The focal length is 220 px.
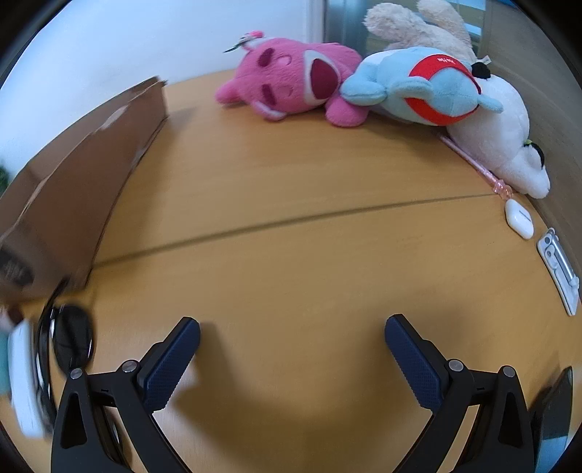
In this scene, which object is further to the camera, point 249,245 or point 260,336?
point 249,245

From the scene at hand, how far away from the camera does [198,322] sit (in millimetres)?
103

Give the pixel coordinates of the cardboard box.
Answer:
(76, 181)

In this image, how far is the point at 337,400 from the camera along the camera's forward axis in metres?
0.086

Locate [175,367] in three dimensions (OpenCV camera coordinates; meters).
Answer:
(-0.049, 0.049, 0.076)

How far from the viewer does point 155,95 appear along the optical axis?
0.226m

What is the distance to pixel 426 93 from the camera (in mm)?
140

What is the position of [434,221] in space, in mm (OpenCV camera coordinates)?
(107, -22, 141)

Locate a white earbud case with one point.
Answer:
(519, 219)

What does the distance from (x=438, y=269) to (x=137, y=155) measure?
32.2cm

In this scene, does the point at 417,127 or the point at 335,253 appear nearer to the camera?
the point at 335,253

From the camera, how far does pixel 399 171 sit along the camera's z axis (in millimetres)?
175

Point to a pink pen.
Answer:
(477, 167)

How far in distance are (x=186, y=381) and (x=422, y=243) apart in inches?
6.40

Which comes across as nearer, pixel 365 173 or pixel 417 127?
pixel 365 173

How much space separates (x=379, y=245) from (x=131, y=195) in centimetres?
22.0

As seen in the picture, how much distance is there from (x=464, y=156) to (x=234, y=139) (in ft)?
0.915

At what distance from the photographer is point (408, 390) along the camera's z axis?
0.086m

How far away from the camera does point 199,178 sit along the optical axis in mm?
175

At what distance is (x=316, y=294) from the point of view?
114 millimetres
